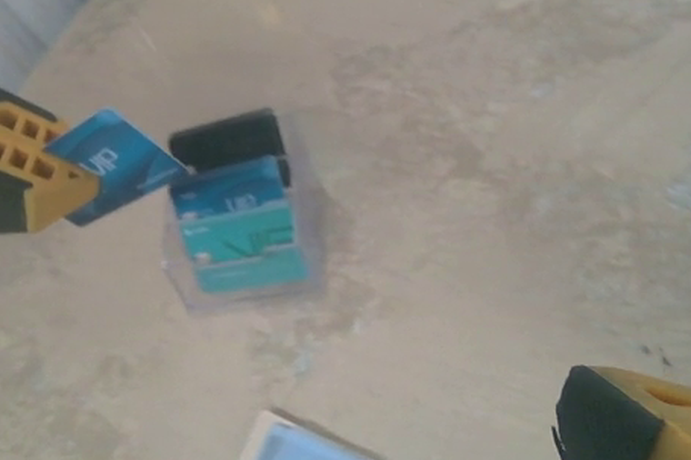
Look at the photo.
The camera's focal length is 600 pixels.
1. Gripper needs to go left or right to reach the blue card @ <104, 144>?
left
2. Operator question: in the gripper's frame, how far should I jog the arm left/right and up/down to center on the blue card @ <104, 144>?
left: 7.6 cm; down: 3.9 cm
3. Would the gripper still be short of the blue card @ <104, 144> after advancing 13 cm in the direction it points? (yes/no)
yes
